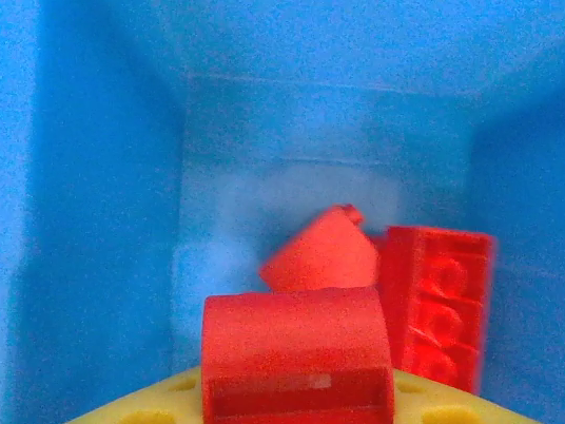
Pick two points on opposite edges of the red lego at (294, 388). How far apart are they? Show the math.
True size ≈ 3.1 cm
Opposite edges: (202, 388), (392, 388)
Size in the image = 392 - 202 = 190 px
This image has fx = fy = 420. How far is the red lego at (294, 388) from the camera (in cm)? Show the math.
Distance from the camera = focal length · true size / size in the image = 420 · 3.1 / 190 = 6.9 cm
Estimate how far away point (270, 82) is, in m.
0.176
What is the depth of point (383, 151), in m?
0.181
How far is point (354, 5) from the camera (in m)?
0.122
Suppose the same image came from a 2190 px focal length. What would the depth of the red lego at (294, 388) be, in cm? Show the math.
Distance from the camera = focal length · true size / size in the image = 2190 · 3.1 / 190 = 35.7 cm
